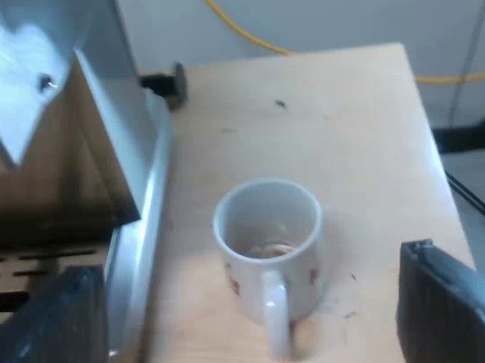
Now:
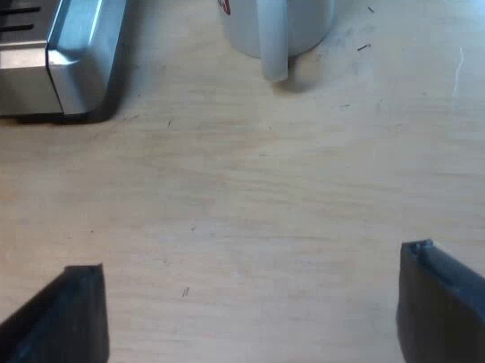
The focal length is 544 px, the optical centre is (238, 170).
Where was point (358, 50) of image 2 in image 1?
[346, 317]
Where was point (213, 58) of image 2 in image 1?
[224, 323]
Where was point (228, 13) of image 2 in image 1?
[237, 295]
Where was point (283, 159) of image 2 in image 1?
out of view
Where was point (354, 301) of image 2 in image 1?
out of view
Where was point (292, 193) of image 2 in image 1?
out of view
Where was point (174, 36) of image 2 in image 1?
[189, 299]
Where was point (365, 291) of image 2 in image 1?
out of view
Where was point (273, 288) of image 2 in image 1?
out of view
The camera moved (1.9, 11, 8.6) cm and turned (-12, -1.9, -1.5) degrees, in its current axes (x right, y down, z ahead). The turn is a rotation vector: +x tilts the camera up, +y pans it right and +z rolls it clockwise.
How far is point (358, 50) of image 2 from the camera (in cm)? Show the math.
Same point in image 1: (346, 317)
Lens distortion: small
With the camera's turn undone = (346, 317) rotated by (12, 1.9, 1.5) degrees = (359, 203)
Parallax in y = 203 − 50 = 153 px
Pixels from centre = 203 − 170 = 33 px
Depth = (focal length × move down − pixels from centre × move ahead) / parallax = (544 × 11 − 33 × 8.6) / 153 = (5984 − 283.8) / 153 = 5700.2 / 153 = 37.3 cm
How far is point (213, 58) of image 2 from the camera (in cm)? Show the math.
Same point in image 1: (224, 323)
Lens distortion: small
With the camera's turn undone = (224, 323) rotated by (12, 1.9, 1.5) degrees = (240, 205)
Parallax in y = 205 − 58 = 147 px
Pixels from centre = 205 − 170 = 35 px
Depth = (focal length × move down − pixels from centre × move ahead) / parallax = (544 × 11 − 35 × 8.6) / 147 = (5984 − 301) / 147 = 5683 / 147 = 38.7 cm
